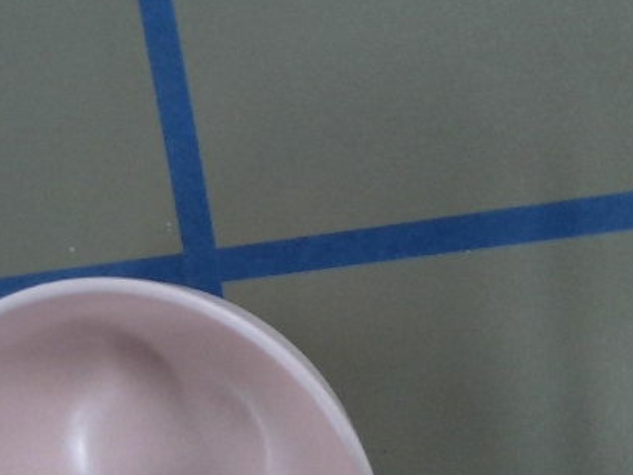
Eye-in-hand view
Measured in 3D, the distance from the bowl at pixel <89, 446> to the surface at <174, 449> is 0.024 metres.
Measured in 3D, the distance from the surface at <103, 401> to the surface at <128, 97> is 0.086 metres.
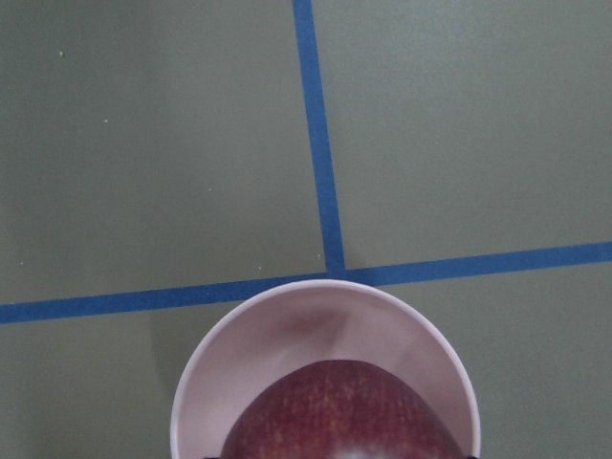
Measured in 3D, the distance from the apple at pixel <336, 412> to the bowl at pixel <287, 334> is 0.070 metres.
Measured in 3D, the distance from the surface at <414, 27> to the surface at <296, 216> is 0.116 metres.
